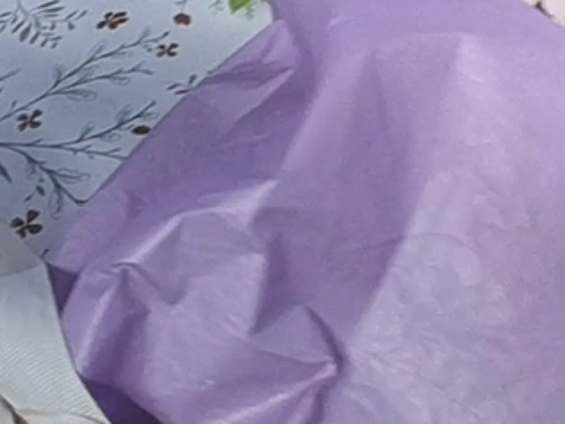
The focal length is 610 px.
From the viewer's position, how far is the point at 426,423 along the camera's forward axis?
10.8 centimetres

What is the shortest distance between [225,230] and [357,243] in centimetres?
2.5

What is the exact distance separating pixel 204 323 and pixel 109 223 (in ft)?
0.239

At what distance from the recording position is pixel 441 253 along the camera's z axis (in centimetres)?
11.3

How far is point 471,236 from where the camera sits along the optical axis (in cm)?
11.3

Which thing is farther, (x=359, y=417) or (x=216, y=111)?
(x=216, y=111)

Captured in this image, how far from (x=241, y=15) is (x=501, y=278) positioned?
0.768 ft

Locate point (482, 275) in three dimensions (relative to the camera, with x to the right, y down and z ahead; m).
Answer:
(0.038, 0.012, 0.112)

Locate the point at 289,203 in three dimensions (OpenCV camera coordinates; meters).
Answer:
(0.001, -0.002, 0.117)

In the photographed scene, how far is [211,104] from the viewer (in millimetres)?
201

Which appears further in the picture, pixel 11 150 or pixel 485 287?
pixel 11 150

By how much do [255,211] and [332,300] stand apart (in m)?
0.023

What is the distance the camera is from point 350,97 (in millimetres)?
120

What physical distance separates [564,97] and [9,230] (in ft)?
0.672

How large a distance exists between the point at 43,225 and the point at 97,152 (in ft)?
0.135

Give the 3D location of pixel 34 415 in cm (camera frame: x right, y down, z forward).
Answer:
(-5.2, 4.2, 11.4)

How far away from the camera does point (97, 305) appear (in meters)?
0.116

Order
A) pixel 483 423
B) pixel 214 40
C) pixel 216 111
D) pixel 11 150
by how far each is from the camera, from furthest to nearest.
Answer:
1. pixel 214 40
2. pixel 11 150
3. pixel 216 111
4. pixel 483 423

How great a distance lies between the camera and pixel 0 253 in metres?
0.222

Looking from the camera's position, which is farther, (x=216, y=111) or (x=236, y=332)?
(x=216, y=111)

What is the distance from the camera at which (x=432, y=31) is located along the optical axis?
0.119 metres

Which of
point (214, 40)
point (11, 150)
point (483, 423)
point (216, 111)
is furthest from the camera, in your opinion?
point (214, 40)

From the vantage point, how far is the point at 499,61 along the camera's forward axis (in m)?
0.114
